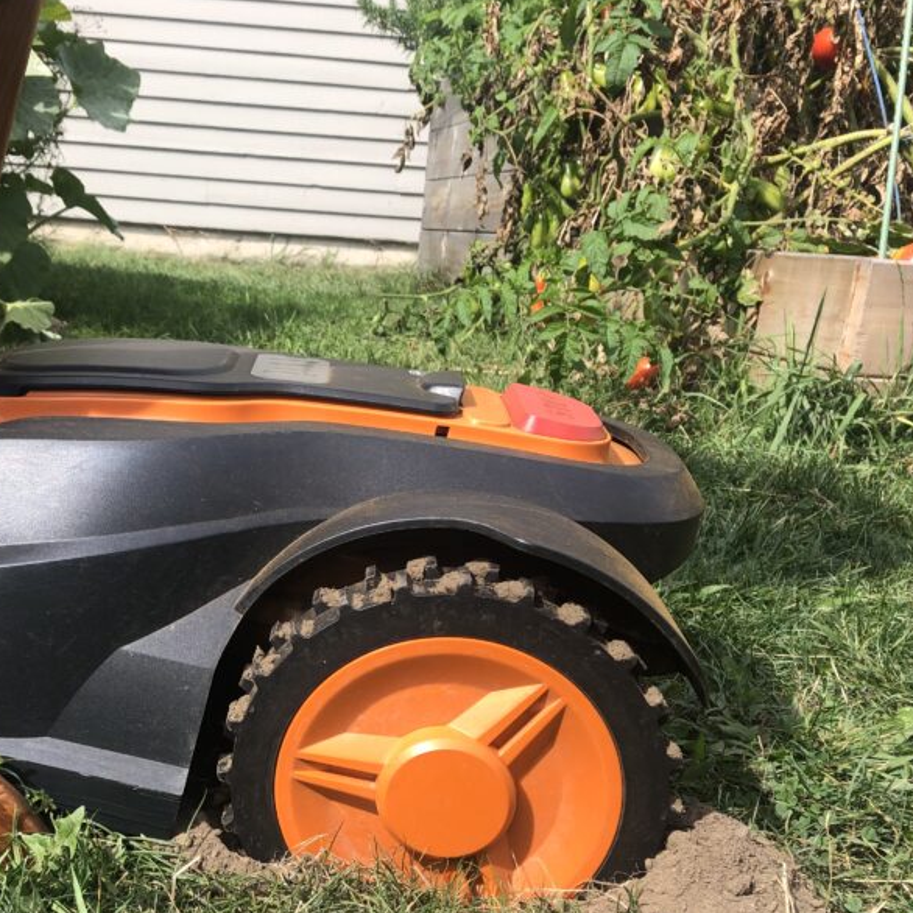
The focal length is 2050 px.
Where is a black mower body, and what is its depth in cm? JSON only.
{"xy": [151, 552], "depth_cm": 99.9}
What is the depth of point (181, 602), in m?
1.011
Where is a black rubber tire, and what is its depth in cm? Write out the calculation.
Pixel: (446, 619)
Edge pixels: (245, 675), (662, 698)
Size in pixels = √((662 - 245)² + (698 - 675)²) = 418 px
Real size ≈ 20.0 cm
Distance from the camera = focal length · real size / size in pixels = 2050 · 20.0 / 418 = 98.1 cm
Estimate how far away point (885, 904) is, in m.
1.047
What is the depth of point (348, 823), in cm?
101.4
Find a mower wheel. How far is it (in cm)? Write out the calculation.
Pixel: (449, 736)
Edge pixels: (228, 714), (678, 762)
Size in pixels = √((678 - 228)² + (762 - 714)²) = 453 px
Real size ≈ 21.8 cm
Distance from the camera = focal length · real size / size in pixels = 2050 · 21.8 / 453 = 98.7 cm
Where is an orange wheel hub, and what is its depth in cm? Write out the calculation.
Pixel: (452, 768)
Edge pixels: (282, 745), (620, 787)
Size in pixels = √((620 - 282)² + (787 - 745)²) = 341 px
Real size ≈ 16.5 cm
Distance from the camera = focal length · real size / size in pixels = 2050 · 16.5 / 341 = 99.2 cm
